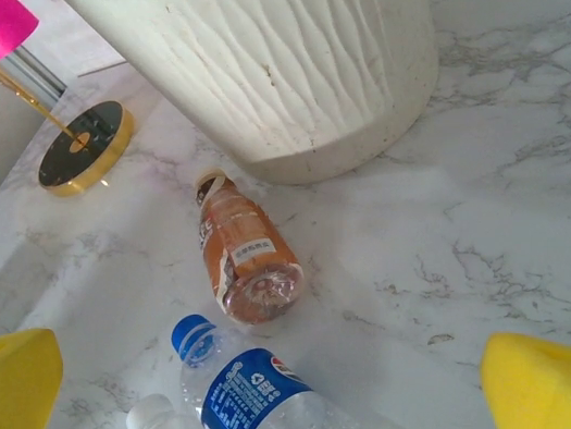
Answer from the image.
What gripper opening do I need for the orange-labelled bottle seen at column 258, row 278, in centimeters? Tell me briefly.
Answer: The orange-labelled bottle seen at column 258, row 278 is roughly 5.5cm across.
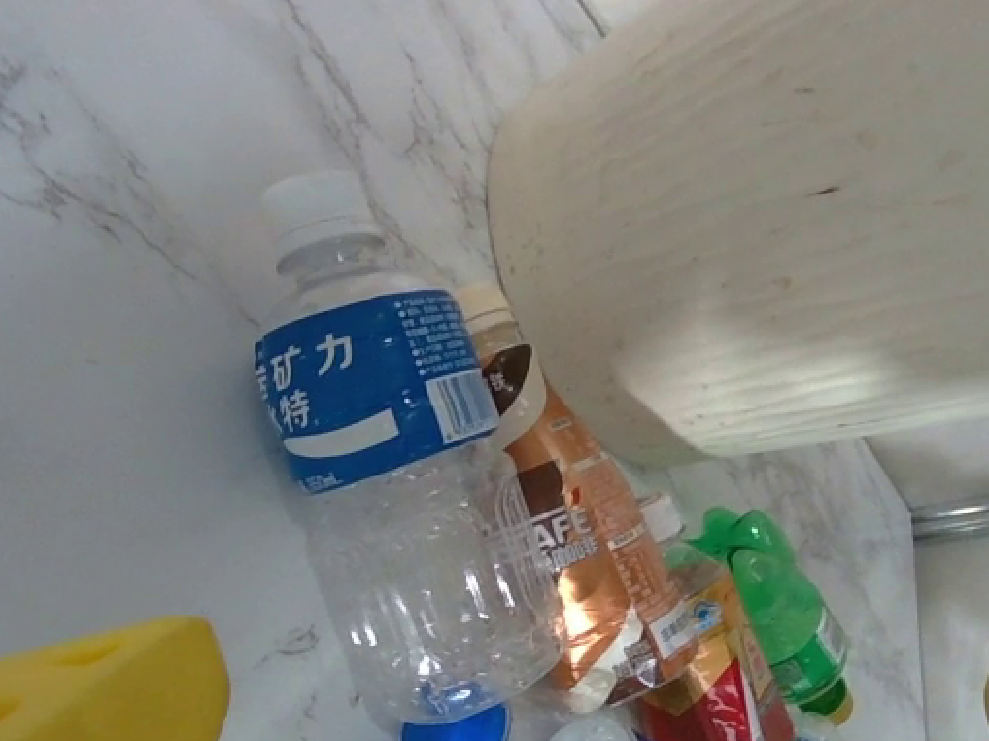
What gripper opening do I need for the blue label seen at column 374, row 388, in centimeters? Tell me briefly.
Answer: The blue label seen at column 374, row 388 is roughly 5.8cm across.
